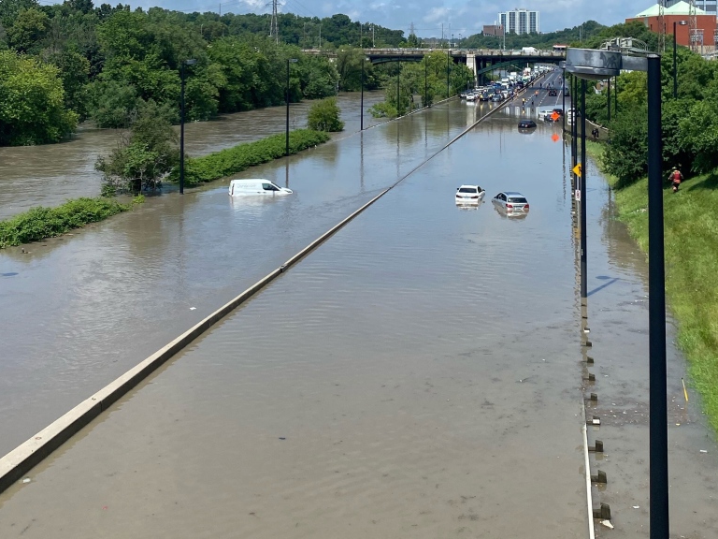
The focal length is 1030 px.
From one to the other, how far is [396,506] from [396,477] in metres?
0.87

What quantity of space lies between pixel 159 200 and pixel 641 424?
94.3ft

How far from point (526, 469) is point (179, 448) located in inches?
179

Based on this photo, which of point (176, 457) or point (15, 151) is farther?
point (15, 151)

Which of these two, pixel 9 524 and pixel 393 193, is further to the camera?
pixel 393 193

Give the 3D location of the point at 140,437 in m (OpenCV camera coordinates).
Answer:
(-2.96, 2.28, 14.05)

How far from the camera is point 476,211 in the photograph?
124 ft

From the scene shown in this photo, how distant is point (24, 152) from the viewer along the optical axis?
6411 cm

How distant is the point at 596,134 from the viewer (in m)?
64.7

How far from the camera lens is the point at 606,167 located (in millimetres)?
42898

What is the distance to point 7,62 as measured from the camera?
70.0m

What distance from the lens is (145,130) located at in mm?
42252

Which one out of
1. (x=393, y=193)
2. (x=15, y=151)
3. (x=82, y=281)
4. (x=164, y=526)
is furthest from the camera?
(x=15, y=151)

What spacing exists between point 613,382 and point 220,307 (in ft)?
28.8

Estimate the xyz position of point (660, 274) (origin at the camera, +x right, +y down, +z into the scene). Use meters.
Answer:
(2.49, 0.04, 8.38)

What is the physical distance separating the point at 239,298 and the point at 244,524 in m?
11.1

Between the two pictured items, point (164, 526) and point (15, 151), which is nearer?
point (164, 526)

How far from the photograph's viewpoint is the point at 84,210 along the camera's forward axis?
114 ft

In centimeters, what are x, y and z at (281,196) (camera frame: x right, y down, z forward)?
(-310, -292, 4152)

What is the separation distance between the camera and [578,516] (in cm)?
1158

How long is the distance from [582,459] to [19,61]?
2598 inches

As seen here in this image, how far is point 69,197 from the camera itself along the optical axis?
41.5m

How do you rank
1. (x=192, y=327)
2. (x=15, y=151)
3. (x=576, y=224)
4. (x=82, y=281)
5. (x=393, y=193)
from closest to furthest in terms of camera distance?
(x=192, y=327) → (x=82, y=281) → (x=576, y=224) → (x=393, y=193) → (x=15, y=151)
